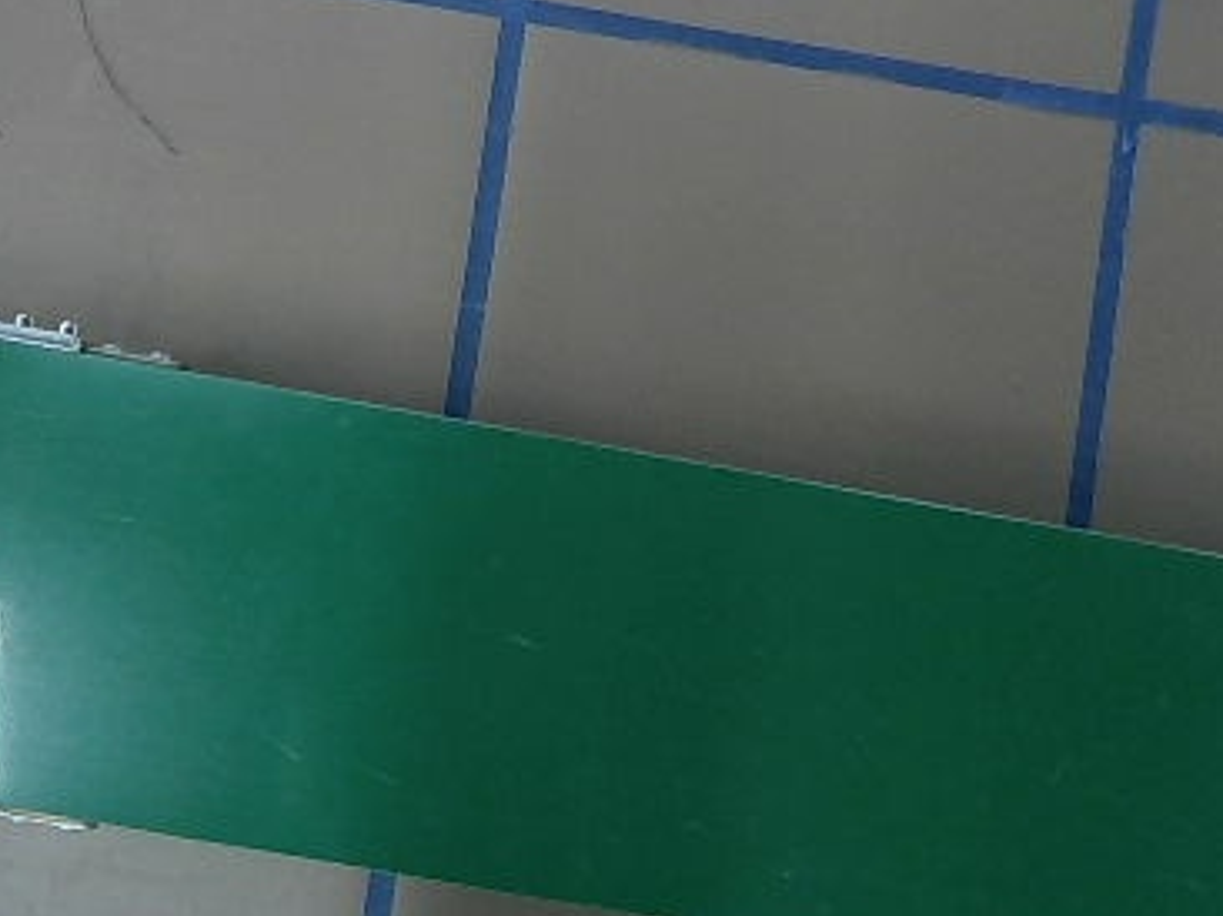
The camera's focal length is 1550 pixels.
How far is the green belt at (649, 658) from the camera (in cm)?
50.4
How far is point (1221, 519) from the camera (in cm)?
59.1
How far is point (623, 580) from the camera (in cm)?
51.2
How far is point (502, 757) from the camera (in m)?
0.505
